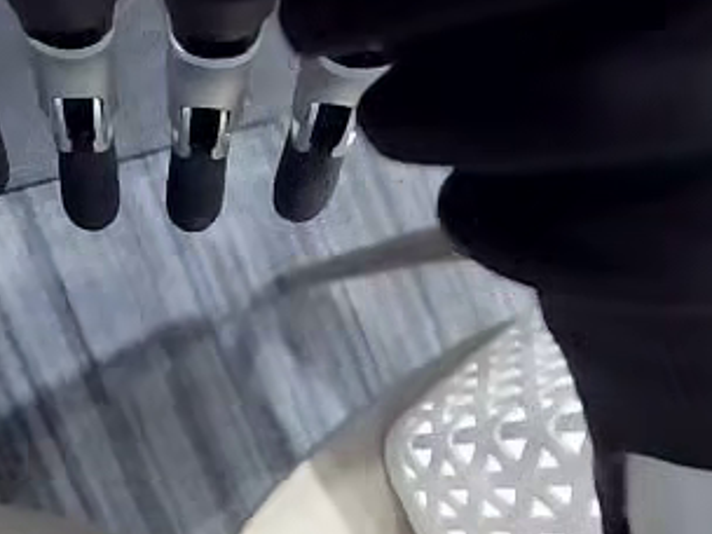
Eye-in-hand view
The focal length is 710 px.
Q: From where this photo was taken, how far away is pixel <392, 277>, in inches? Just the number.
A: 31.9
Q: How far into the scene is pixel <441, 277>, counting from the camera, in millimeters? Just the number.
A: 856
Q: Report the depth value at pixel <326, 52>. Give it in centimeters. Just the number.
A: 7.9
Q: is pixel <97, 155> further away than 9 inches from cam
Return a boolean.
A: False
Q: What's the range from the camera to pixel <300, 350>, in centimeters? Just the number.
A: 71.2
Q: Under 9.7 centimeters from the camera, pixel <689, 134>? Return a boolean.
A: True
